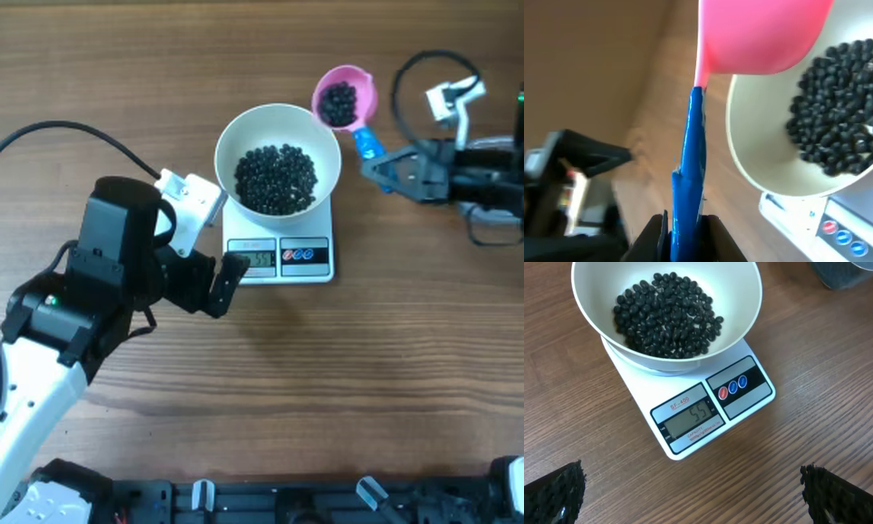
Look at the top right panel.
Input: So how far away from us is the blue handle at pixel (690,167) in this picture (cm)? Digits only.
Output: 8.1
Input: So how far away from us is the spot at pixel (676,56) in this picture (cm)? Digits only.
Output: 74.0
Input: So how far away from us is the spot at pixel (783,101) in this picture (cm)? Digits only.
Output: 29.5
